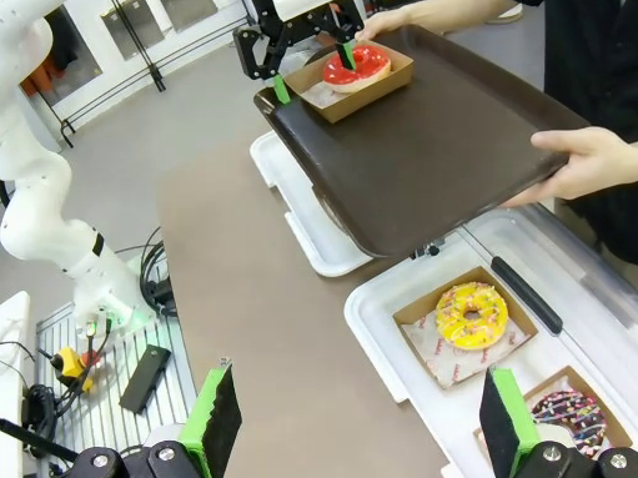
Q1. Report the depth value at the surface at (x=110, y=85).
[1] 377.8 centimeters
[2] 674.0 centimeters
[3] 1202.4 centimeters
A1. 1

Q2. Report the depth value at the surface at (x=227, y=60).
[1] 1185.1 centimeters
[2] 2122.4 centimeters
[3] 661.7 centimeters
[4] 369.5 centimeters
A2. 4

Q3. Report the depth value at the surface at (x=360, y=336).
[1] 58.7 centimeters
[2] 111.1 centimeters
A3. 1

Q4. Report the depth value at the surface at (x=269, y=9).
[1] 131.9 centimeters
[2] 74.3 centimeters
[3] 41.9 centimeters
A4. 3

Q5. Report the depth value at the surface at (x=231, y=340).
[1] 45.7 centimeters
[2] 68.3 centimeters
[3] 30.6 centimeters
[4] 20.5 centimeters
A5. 2

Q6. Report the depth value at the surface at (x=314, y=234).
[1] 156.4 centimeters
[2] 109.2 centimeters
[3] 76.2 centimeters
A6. 3

